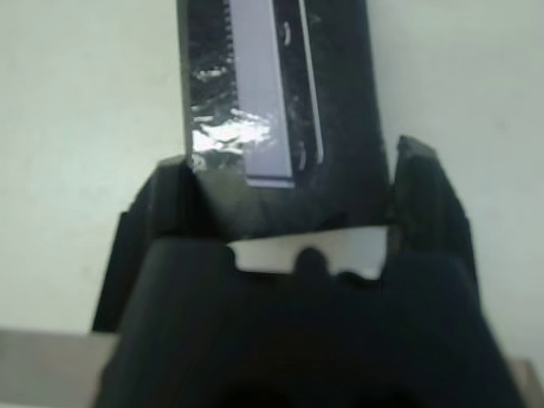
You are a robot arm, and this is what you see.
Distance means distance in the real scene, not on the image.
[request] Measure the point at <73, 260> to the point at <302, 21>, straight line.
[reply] Roughly 117 mm
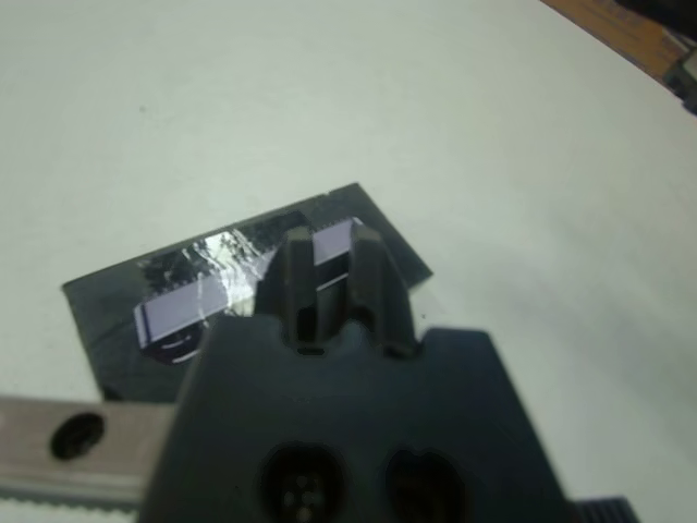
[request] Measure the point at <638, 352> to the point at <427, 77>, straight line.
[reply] Roughly 255 mm
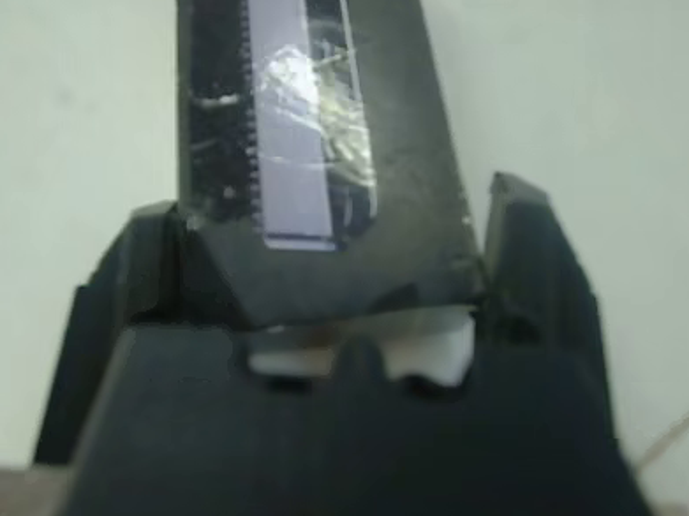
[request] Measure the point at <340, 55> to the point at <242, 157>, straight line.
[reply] Roughly 30 mm
